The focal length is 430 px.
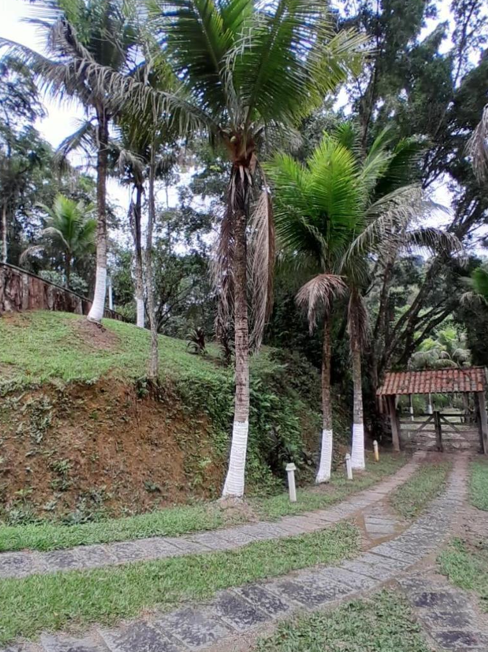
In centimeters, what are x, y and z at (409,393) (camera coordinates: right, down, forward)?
(473, 194, 1233)

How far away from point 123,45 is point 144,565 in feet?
31.8

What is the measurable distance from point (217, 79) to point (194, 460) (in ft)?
17.5

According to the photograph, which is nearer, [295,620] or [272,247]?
[295,620]

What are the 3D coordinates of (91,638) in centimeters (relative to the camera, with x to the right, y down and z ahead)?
(-92, 188, 256)

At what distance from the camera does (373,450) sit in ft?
41.1

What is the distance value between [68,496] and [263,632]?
3.20 metres

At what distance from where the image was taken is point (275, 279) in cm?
982

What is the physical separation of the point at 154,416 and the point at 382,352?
10.1m

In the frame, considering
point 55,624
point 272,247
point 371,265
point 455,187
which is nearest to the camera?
point 55,624

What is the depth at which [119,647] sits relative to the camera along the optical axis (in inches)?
97.7

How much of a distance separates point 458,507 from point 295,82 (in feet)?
20.7

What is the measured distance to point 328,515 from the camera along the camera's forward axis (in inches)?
225

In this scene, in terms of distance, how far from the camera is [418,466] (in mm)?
10533

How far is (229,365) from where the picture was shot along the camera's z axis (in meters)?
9.71

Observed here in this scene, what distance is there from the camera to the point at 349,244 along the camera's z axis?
27.0 ft

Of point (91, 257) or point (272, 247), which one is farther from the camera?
point (91, 257)

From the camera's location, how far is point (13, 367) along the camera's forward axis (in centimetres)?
602

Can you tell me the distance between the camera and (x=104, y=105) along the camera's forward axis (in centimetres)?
904

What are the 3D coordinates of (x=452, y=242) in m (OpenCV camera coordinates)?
(4.46, -1.79, 9.25)

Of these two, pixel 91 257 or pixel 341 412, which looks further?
pixel 91 257

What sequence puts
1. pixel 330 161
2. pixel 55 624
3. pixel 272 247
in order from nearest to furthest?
1. pixel 55 624
2. pixel 272 247
3. pixel 330 161

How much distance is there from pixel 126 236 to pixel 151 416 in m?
12.5
